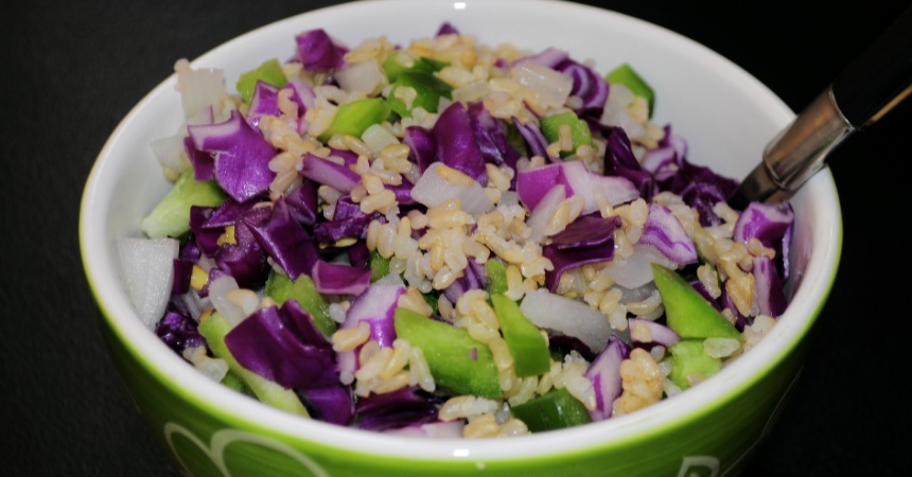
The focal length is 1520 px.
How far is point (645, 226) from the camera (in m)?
0.309
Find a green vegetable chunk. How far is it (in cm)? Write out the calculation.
Pixel: (245, 374)
Endpoints: (199, 322), (307, 417)
Size in pixels = √((307 − 199)² + (417 − 322)²) = 144 px
Physical size ≈ 2.6 cm
Distance = focal length × physical size / size in pixels = 1520 × 2.6 / 144 = 27.4 cm
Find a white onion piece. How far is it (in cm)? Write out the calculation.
Pixel: (146, 274)
Endpoints: (143, 239), (153, 329)
Size in pixels = √((153 − 143)² + (329 − 239)²) = 91 px
Physical size ≈ 1.8 cm
Distance = focal length × physical size / size in pixels = 1520 × 1.8 / 91 = 30.1 cm
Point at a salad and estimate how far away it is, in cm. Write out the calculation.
Pixel: (449, 240)
Endpoints: (152, 213), (788, 271)
Size in pixels = √((788 − 152)² + (271 − 213)²) = 639 px
Physical size ≈ 12.9 cm
Distance = focal length × physical size / size in pixels = 1520 × 12.9 / 639 = 30.7 cm
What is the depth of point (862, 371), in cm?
38.1
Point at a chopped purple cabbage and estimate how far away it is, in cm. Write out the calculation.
Pixel: (284, 348)
Endpoints: (235, 325), (338, 374)
Size in pixels = √((338 − 235)² + (374 − 325)²) = 114 px
Physical size ≈ 2.1 cm
Distance = focal length × physical size / size in pixels = 1520 × 2.1 / 114 = 28.0 cm
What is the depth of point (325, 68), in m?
0.351
